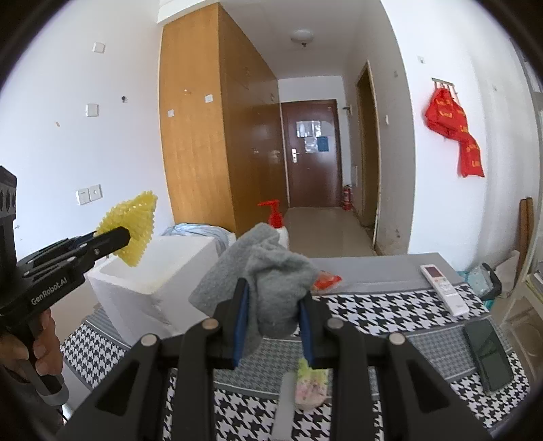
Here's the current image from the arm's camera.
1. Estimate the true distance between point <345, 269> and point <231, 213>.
~116.3 cm
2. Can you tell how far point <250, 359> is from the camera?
~28.0 cm
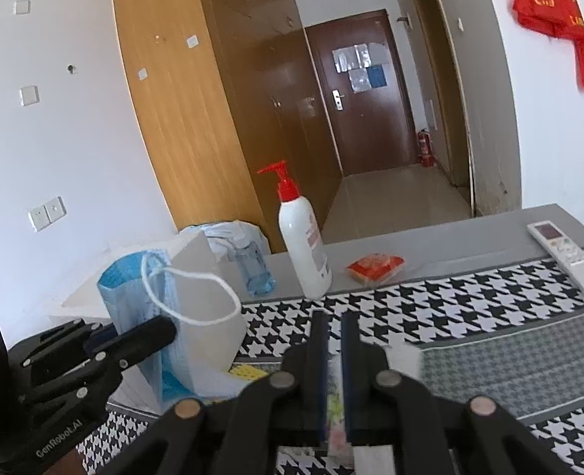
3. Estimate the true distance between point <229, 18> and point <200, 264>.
~170.2 cm
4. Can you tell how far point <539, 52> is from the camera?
~77.1 cm
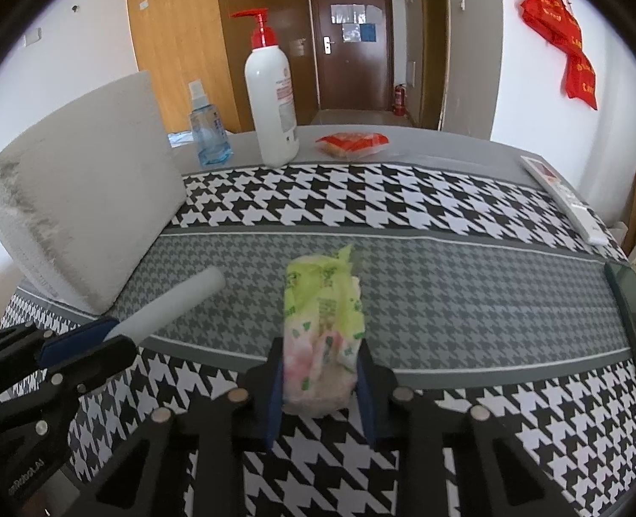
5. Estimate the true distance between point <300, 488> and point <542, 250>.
~25.6 cm
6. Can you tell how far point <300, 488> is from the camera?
~8.3 cm
